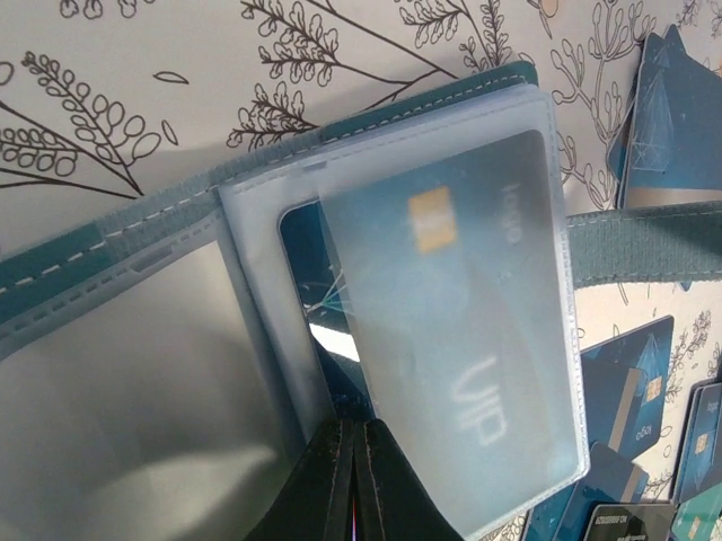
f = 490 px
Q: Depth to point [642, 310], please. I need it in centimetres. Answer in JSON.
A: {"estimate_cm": 17.5}
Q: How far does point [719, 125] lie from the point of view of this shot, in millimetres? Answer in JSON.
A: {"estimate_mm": 182}
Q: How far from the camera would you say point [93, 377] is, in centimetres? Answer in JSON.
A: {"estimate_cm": 7.0}
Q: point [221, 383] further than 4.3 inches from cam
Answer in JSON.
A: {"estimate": false}
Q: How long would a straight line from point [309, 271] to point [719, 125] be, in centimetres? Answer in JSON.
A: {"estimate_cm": 18.0}
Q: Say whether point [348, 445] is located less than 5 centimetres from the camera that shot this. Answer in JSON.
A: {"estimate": false}
